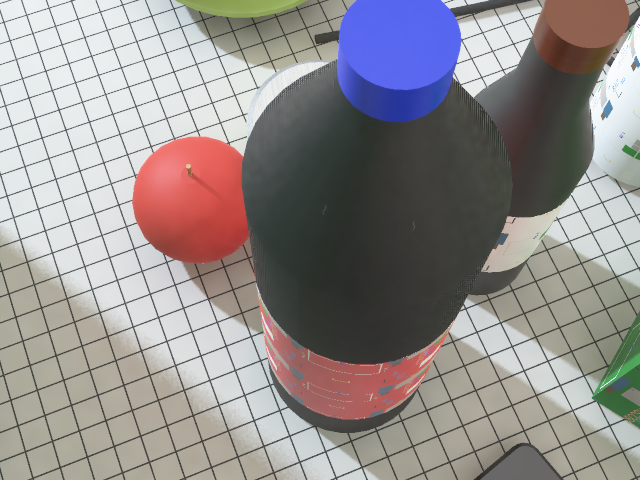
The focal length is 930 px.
What's the camera's distance to the bottle at column 371, row 214? (in m)
Answer: around 0.261 metres
Estimate the camera's range to the point at column 383, row 351. (in m)
Answer: around 0.340 metres
Please report the distance between the lens and the point at column 170, row 217. (in m)
Answer: around 0.482 metres
Any idea how far the point at column 170, row 217 is from the bottle at column 371, row 214? (in m)
Answer: around 0.239 metres
Which would the camera see as farther away: the point at column 288, row 379 or the point at column 148, row 146?
Answer: the point at column 148, row 146
Which is the far one, the point at column 189, row 15 or the point at column 256, row 265?
Answer: the point at column 189, row 15
In this picture, how far from the camera is the point at column 522, row 124? (in m)
Answer: around 0.375 metres
